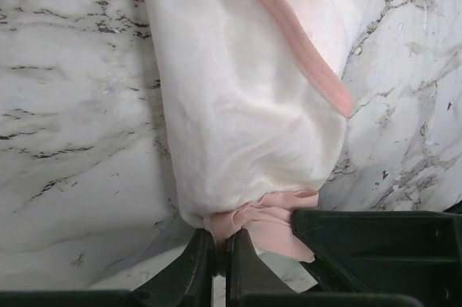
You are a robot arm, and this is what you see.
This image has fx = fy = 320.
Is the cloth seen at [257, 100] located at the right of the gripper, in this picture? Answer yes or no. Yes
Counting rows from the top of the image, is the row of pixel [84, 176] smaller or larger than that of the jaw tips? The row number is smaller for pixel [84, 176].
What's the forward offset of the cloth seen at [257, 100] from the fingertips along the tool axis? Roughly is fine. 3 centimetres ahead.
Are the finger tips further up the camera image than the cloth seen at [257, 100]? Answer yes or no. No.
